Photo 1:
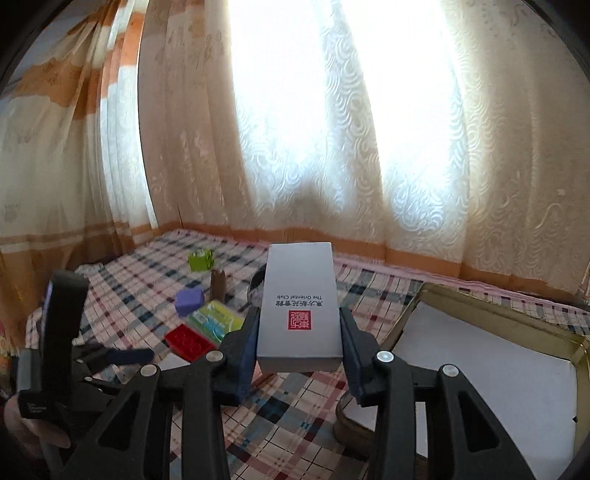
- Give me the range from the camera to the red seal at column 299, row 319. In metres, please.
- 0.108 meters
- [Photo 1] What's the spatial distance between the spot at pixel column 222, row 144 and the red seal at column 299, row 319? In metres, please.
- 0.440 meters
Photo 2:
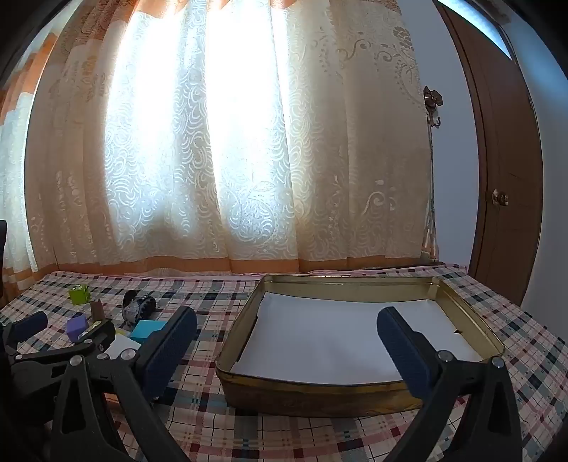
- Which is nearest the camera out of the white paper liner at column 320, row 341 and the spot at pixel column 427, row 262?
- the white paper liner at column 320, row 341
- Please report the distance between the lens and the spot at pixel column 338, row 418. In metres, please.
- 0.143 meters
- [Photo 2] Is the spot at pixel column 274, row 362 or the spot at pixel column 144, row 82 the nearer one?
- the spot at pixel column 274, row 362
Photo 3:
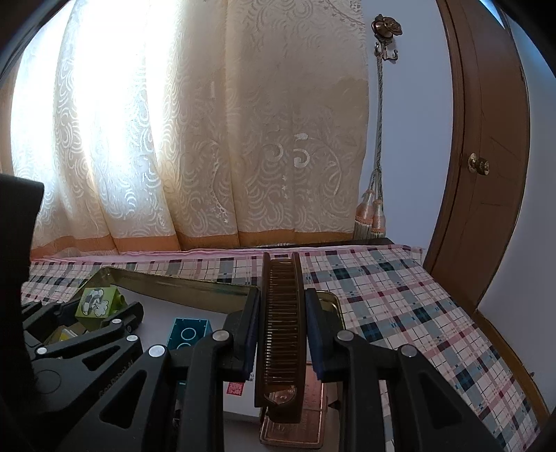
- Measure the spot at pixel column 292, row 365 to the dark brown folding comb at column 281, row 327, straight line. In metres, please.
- 0.020 meters
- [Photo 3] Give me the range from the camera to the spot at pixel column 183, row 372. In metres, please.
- 0.064 meters
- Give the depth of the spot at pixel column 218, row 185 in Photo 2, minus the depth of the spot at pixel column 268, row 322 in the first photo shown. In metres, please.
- 0.293 meters
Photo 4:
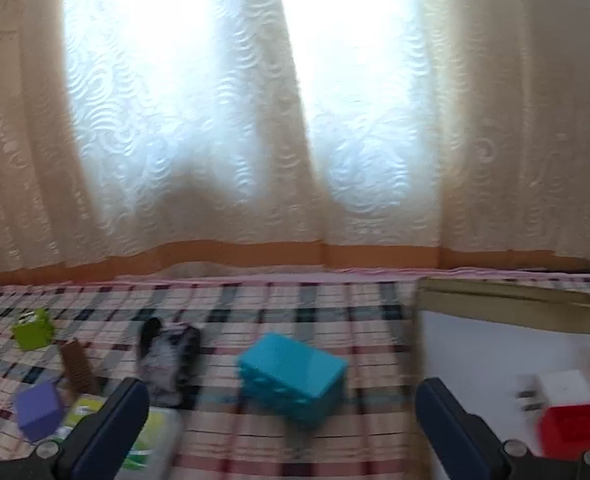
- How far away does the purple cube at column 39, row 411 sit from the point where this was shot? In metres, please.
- 0.149 meters
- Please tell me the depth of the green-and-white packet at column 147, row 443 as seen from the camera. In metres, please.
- 0.137 meters
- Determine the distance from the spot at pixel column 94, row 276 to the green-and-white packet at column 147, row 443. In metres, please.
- 0.319 meters
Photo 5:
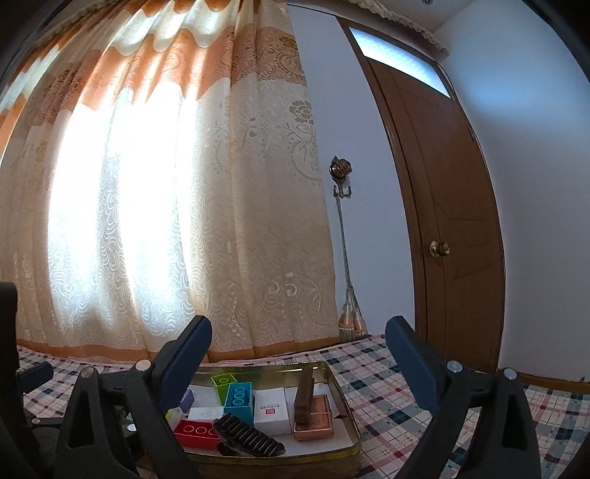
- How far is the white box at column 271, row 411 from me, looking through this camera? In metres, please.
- 0.219 meters
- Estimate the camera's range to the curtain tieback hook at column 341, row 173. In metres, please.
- 0.607 meters
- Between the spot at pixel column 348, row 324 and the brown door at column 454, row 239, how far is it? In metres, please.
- 0.601 meters
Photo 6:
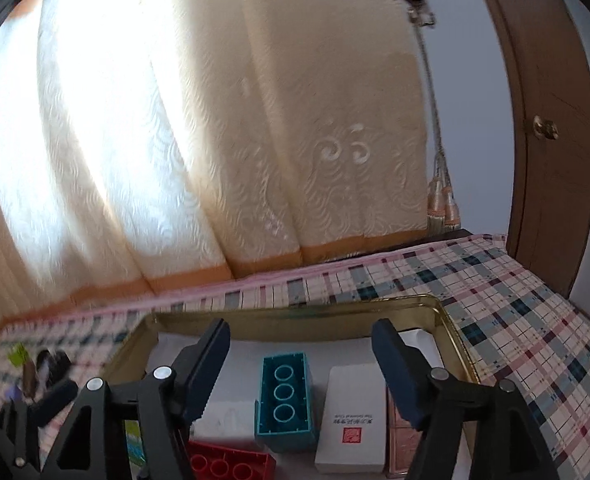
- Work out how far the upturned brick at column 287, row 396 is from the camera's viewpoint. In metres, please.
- 0.142 meters
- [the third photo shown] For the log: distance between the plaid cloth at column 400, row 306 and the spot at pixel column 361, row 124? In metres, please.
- 0.268 meters
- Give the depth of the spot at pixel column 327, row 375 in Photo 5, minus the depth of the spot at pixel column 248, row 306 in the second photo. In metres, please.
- 0.045 meters
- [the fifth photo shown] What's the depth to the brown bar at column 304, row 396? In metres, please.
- 0.226 meters
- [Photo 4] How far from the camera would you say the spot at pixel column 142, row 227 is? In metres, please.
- 0.373 meters
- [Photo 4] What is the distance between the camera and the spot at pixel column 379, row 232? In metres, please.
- 0.362 meters
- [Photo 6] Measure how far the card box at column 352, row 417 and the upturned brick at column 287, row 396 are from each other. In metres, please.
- 0.045 meters
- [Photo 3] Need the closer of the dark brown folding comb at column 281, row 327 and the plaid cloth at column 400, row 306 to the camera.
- the dark brown folding comb
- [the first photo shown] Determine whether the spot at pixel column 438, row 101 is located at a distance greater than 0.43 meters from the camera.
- nope
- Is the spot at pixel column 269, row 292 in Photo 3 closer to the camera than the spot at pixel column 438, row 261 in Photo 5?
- yep
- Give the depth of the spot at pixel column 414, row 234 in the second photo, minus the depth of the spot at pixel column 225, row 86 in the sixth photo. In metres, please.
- 0.211 meters
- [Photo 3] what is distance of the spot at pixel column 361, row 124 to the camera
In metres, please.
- 0.276 meters
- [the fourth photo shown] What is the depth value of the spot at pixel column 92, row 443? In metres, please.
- 0.057 meters
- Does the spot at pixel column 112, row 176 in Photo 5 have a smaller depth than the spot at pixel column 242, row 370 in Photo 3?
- nope
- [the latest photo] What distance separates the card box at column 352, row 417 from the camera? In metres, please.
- 0.124 meters
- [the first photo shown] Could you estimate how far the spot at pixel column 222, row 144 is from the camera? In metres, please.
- 0.421 meters
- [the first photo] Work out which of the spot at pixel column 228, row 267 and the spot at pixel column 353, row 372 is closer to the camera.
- the spot at pixel column 353, row 372
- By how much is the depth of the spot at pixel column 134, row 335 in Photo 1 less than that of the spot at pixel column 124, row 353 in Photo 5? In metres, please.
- 0.124 meters
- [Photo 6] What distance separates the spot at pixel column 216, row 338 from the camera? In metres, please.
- 0.091 meters
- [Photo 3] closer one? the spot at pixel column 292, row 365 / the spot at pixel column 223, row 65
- the spot at pixel column 292, row 365
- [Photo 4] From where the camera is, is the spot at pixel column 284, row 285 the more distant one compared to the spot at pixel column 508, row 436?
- yep
